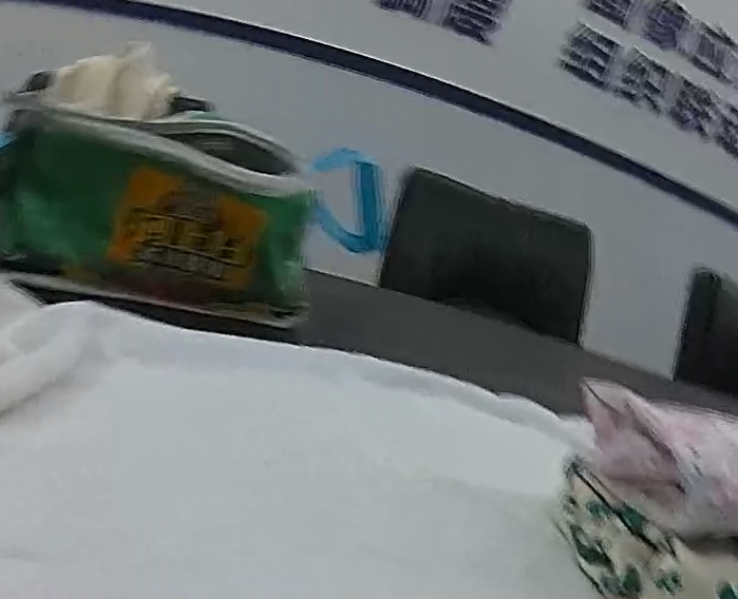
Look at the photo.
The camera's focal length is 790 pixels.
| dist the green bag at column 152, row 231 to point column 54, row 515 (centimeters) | 38.8 |
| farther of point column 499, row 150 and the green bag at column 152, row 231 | point column 499, row 150 |
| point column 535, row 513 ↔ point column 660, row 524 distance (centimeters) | 10.3 |
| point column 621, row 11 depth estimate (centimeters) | 265.5 |
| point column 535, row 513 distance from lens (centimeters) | 43.9 |
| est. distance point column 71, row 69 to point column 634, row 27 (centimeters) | 193.8 |
